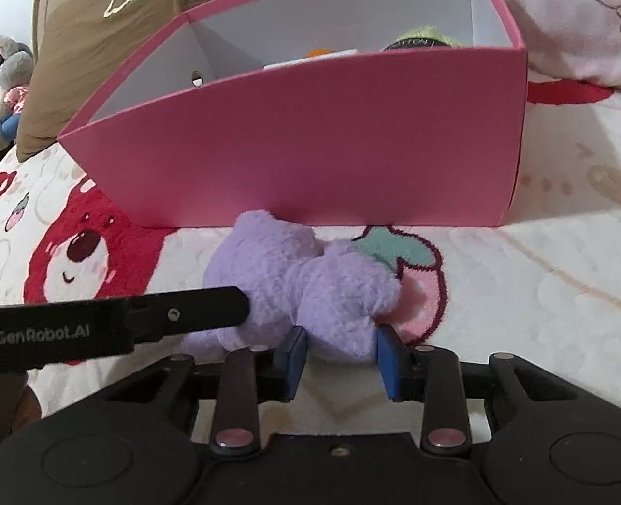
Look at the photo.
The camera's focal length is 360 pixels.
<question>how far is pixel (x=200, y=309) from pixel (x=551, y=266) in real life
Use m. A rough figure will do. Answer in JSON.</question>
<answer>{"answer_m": 0.17}</answer>
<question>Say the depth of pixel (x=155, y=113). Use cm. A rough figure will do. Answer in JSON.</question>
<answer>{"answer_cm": 17}</answer>
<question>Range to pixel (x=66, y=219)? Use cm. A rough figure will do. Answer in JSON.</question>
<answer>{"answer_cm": 34}</answer>
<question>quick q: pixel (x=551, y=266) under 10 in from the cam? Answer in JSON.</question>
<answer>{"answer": true}</answer>
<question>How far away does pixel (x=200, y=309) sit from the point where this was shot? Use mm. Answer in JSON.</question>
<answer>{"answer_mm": 142}</answer>
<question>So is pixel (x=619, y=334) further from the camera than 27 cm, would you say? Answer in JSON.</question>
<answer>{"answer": false}</answer>
